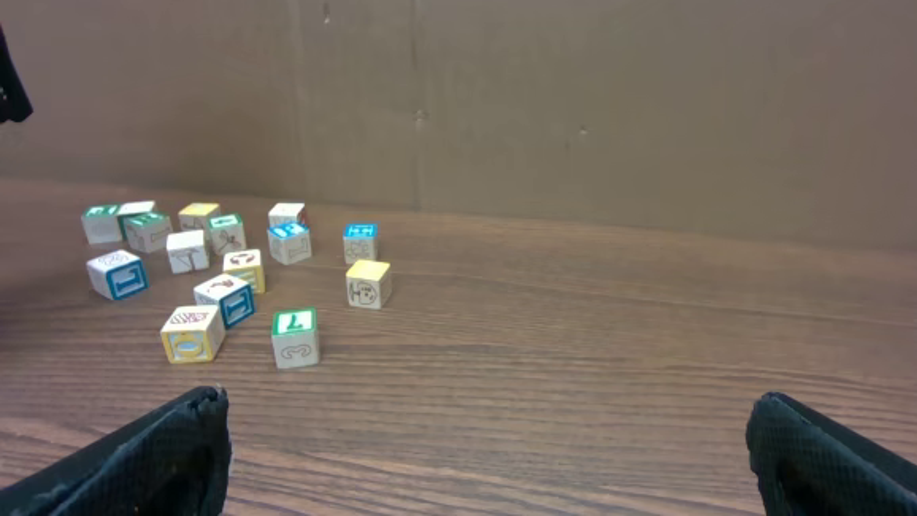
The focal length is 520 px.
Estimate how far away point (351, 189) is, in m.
0.653
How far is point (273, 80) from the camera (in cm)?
60.3
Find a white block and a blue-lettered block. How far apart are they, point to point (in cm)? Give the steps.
White block: pixel (294, 327), depth ~ 36.9 cm
Blue-lettered block: pixel (118, 277), depth ~ 43.7 cm
Offset in the image plane ~ 18.2 cm
Depth offset = 43.7 - 36.9 = 6.8 cm
Distance = sqrt(offset in the image plane**2 + depth offset**2) = sqrt(18.2**2 + 6.8**2) = 19.4 cm
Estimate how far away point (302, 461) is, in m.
0.305
